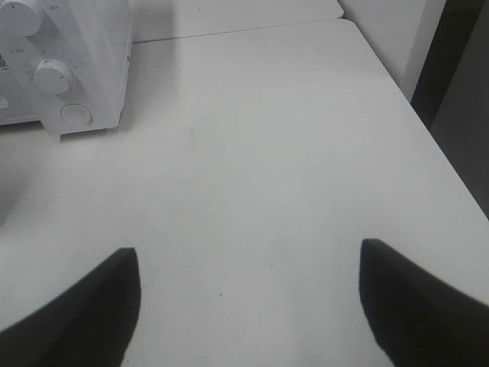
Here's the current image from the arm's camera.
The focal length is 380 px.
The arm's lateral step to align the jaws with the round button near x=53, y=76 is 0.209 meters to the left.
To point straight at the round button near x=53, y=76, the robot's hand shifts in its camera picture up.
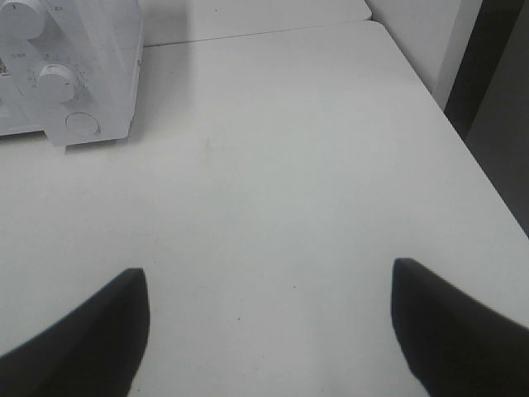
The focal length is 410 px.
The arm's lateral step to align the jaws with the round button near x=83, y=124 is 0.208 meters to the left.
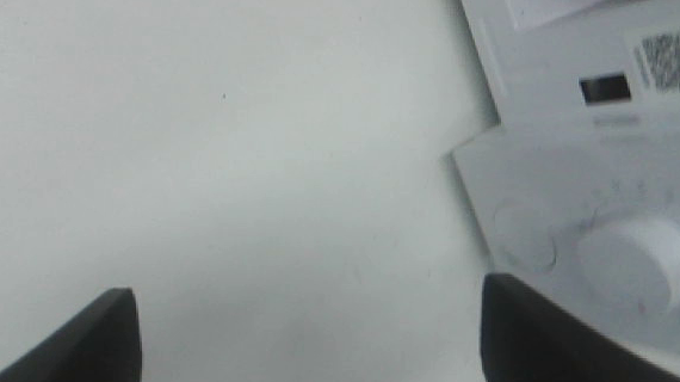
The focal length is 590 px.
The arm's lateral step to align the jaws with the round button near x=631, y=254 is 0.106 meters to the right.
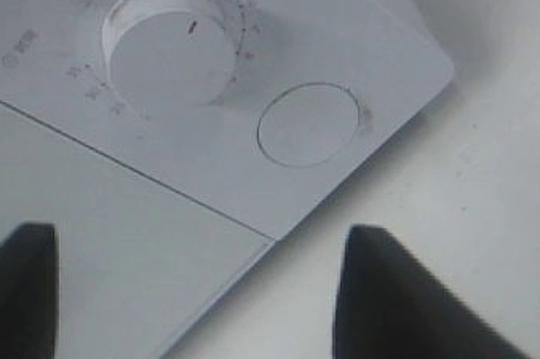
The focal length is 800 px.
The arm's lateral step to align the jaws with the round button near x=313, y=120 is 0.036 meters to the right.
